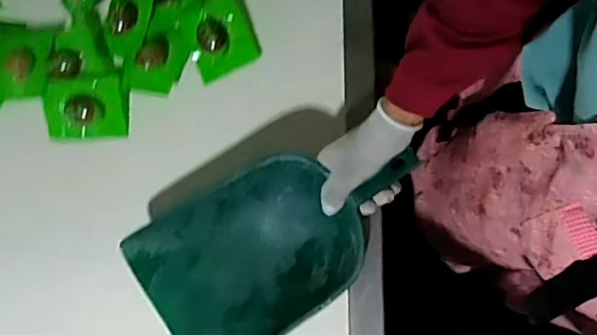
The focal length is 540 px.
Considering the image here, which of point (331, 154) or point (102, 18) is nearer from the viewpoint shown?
point (331, 154)

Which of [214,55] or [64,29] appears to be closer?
[214,55]

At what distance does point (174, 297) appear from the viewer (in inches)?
23.82

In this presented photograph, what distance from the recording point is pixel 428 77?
479mm

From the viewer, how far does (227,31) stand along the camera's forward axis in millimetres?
679

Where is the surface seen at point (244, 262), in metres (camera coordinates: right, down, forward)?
(-0.057, 0.104, 0.618)

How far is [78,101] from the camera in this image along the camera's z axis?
69.0cm

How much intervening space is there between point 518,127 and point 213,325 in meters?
0.378

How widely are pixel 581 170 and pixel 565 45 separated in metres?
0.096

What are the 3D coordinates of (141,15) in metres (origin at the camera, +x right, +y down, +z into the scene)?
(-0.198, -0.196, 0.702)

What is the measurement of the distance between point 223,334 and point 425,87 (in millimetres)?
338

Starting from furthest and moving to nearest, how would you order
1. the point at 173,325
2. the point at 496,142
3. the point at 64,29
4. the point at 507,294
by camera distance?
the point at 507,294 → the point at 64,29 → the point at 173,325 → the point at 496,142

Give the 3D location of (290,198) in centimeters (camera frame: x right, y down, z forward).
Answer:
(-0.7, 3.4, 61.8)

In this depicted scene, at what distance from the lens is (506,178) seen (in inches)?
19.77

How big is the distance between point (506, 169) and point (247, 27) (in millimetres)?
368

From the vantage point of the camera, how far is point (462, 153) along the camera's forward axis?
0.615m

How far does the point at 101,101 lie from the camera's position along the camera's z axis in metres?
0.684

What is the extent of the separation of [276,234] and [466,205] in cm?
22.4

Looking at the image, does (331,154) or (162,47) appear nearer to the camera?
(331,154)

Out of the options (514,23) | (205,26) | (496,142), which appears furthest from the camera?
(205,26)

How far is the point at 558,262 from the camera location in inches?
17.55

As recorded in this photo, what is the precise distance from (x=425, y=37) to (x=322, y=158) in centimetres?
16.9

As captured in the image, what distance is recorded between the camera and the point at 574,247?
424 mm
